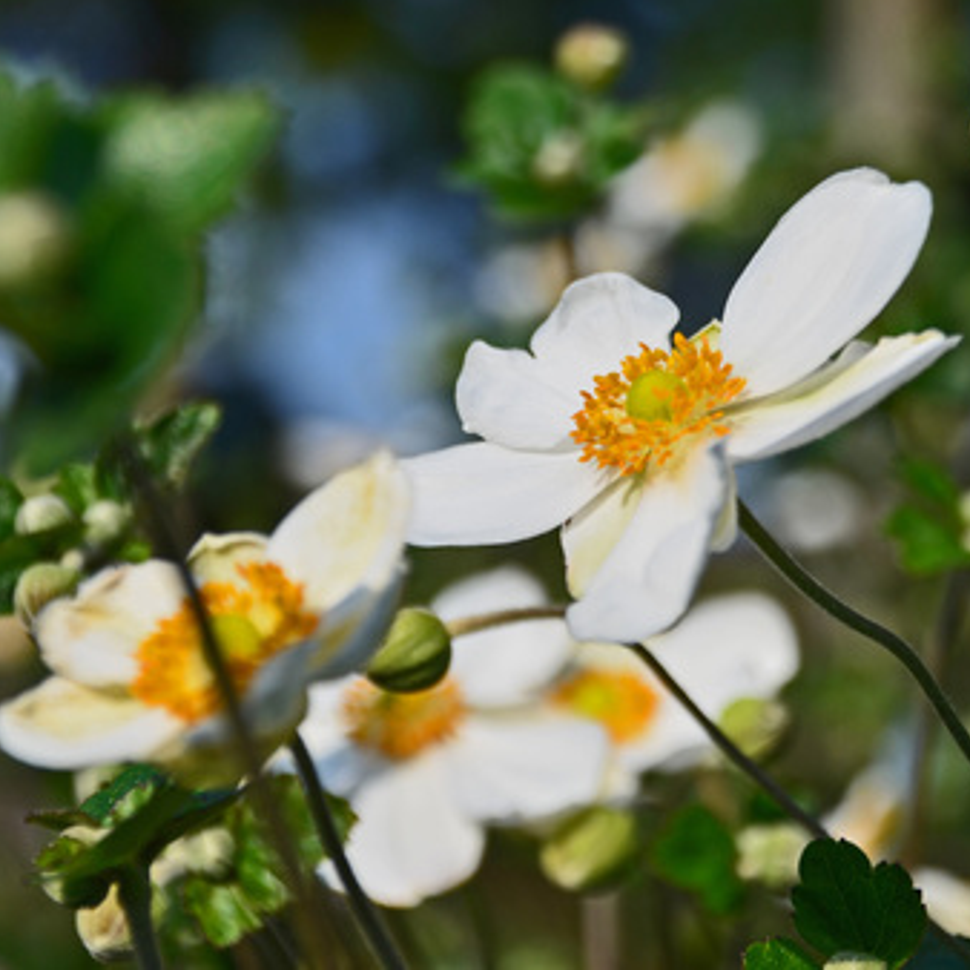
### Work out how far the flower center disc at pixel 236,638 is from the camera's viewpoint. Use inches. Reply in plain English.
Depth: 11.1 in.

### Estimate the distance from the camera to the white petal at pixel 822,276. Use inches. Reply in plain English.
About 11.7 in.

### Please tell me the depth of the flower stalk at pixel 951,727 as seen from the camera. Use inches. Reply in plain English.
Looks like 10.7 in.

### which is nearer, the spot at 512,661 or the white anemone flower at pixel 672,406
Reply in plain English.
The white anemone flower at pixel 672,406 is closer to the camera.

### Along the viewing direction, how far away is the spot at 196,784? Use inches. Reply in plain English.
Its depth is about 10.7 in.

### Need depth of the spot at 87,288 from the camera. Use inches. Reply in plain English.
I'd say 9.7 in.

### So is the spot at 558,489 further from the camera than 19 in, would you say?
no

